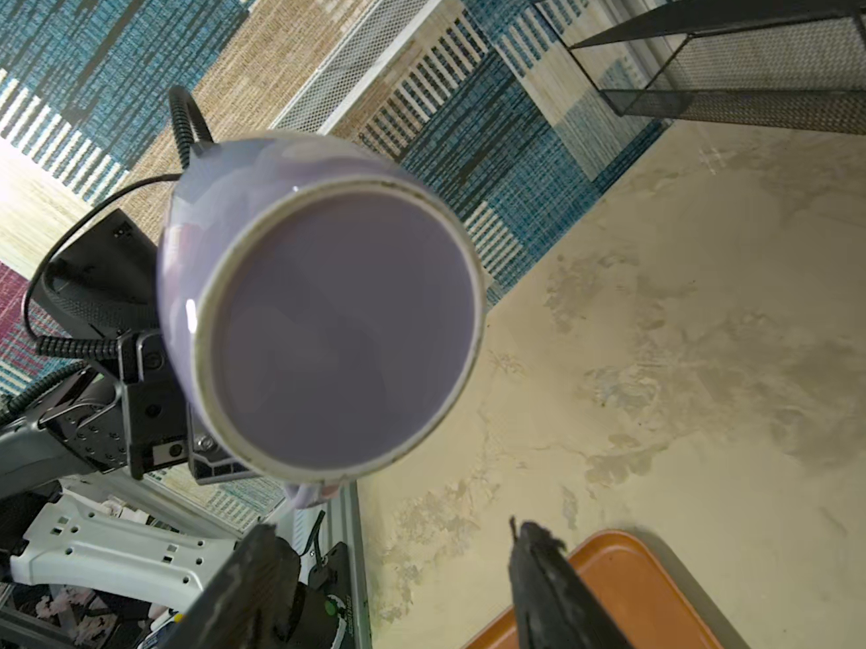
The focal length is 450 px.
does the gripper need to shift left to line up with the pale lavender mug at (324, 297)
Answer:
Yep
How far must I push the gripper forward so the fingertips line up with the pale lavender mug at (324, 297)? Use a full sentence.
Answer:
For the fingertips to be even with the pale lavender mug at (324, 297), the arm must advance 26 millimetres.
